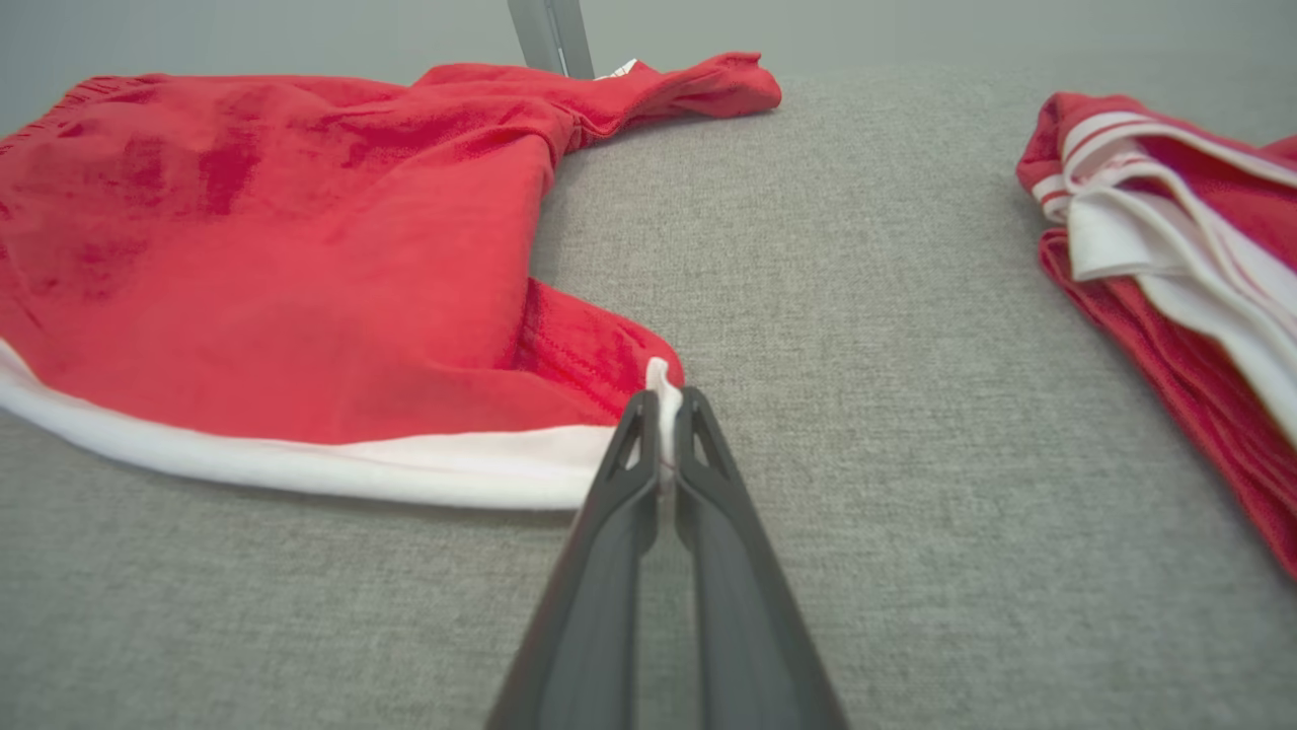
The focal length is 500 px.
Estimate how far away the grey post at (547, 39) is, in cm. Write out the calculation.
Actual size ≈ 7.2 cm
Opposite edges: (521, 46), (585, 31)
Apparent size = √((585 - 521)² + (46 - 31)²) = 66 px
Depth = focal length × actual size / apparent size = 500 × 7.2 / 66 = 54.5 cm
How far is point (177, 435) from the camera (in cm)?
13.1
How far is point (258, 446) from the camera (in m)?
0.12
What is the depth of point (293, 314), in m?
0.14
